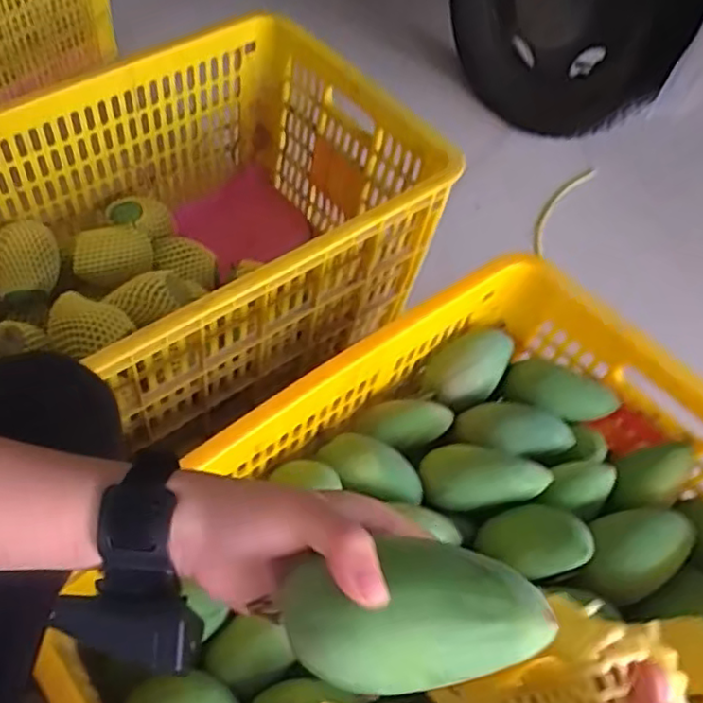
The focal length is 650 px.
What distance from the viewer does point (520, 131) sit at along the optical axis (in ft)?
4.049

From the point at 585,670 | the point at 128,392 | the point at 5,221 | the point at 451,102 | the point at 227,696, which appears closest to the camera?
the point at 585,670

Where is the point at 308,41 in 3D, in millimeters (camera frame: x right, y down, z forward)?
(-65, -415, 881)

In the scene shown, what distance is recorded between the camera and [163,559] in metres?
0.298

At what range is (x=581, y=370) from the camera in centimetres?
72.0

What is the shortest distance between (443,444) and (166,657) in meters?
0.424

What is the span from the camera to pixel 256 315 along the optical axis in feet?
2.316

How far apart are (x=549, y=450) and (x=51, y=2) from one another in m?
1.063

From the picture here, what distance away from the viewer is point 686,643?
557 millimetres

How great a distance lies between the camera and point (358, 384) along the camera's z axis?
2.088ft

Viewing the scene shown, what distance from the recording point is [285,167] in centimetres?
103.1

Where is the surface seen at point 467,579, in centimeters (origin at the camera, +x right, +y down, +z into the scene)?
(4.3, 9.0, 26.5)

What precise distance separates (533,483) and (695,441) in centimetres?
17.6

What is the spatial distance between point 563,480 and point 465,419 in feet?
0.346

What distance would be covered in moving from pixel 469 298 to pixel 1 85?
35.82 inches

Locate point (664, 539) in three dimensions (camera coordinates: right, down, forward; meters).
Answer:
(0.253, 0.158, 0.589)

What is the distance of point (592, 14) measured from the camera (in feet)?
3.712

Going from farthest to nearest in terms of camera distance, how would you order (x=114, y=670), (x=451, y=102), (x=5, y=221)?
(x=451, y=102)
(x=5, y=221)
(x=114, y=670)

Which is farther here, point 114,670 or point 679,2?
point 679,2

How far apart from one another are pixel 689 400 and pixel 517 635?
18.38 inches

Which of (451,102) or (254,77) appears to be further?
(451,102)

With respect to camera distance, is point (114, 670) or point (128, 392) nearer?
point (114, 670)

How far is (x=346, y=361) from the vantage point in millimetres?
595
